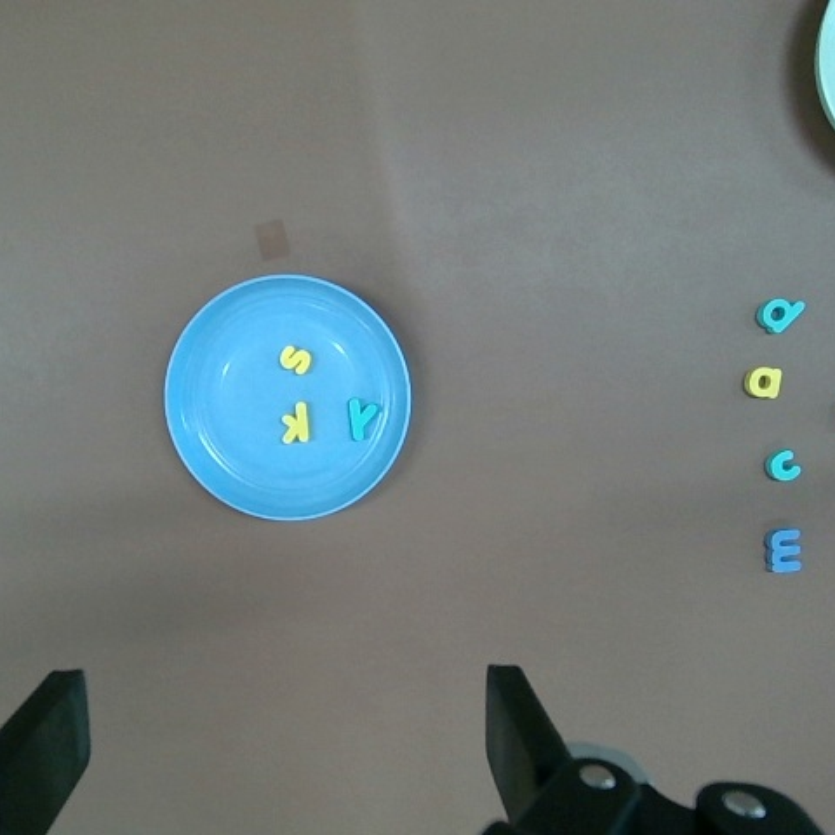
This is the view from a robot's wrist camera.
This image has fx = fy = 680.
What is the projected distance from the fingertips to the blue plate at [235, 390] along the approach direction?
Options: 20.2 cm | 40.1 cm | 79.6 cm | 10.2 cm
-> 40.1 cm
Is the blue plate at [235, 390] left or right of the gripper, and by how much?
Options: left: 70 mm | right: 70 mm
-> left: 70 mm
